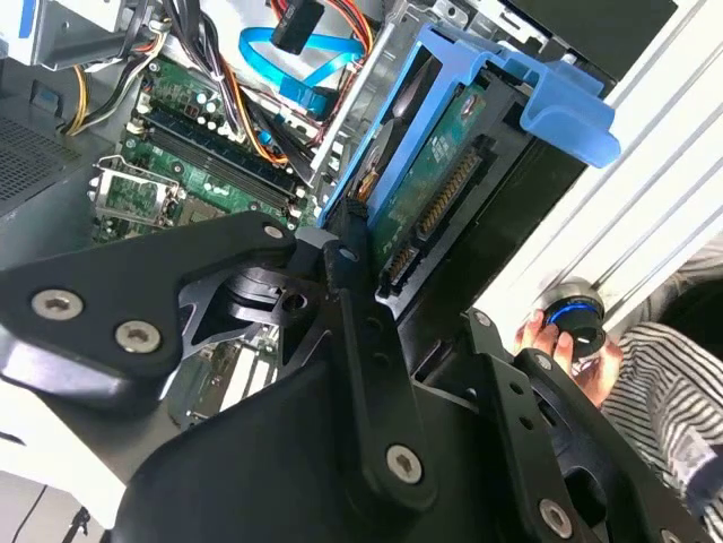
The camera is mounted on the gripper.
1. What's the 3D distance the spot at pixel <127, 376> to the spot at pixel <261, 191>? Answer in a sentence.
I'd say 14.1 inches.
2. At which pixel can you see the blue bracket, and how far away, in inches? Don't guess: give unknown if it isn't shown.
<564, 109>, 3.6 inches
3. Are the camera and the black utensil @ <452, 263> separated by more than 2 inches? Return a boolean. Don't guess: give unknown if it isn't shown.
unknown
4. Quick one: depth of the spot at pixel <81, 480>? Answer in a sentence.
The spot at pixel <81, 480> sits about 2.4 inches away.
